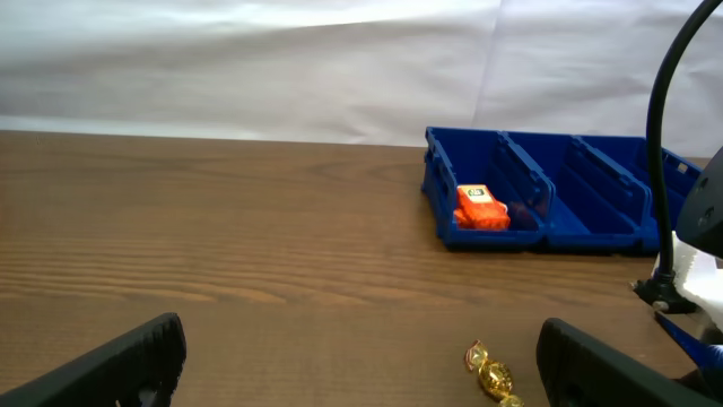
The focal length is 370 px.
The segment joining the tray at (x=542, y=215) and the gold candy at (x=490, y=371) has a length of 6.7 inches.
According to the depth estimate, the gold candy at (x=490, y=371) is 10.3 inches from the camera.
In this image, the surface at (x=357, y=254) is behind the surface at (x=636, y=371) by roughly 12.4 inches.
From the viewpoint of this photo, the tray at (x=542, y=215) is 14.1 inches away.
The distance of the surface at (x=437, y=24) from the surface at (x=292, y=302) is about 16.4 inches.
